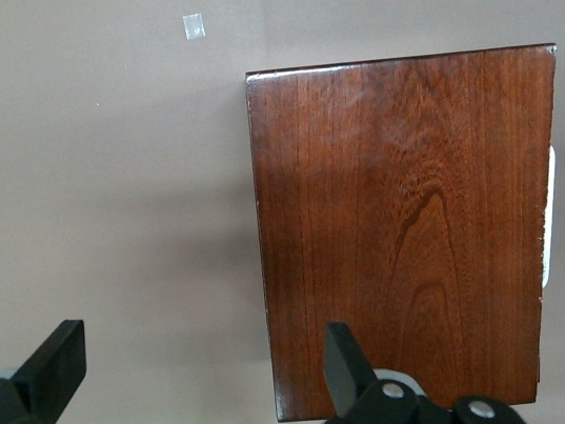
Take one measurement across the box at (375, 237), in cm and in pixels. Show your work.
True span ~ 25.2 cm
Opposite edges: (261, 247), (544, 223)
Span in the image = sqrt((544 - 261)**2 + (247 - 223)**2) = 284 px
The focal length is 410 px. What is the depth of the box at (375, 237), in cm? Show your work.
Distance = focal length * true span / span in the image = 410 * 25.2 / 284 = 36.4 cm
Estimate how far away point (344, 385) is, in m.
0.120
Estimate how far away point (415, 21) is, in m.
0.527
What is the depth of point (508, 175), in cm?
35.1
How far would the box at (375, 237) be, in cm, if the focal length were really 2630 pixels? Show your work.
Distance = focal length * true span / span in the image = 2630 * 25.2 / 284 = 233.4 cm
